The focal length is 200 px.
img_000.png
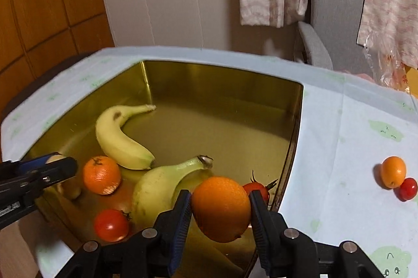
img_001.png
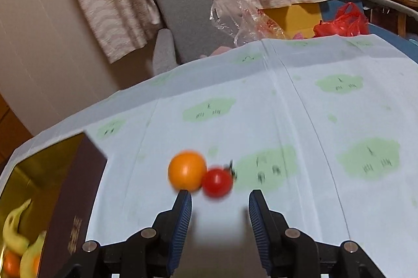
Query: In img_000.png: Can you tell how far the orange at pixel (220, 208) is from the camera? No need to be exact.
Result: approximately 4 in
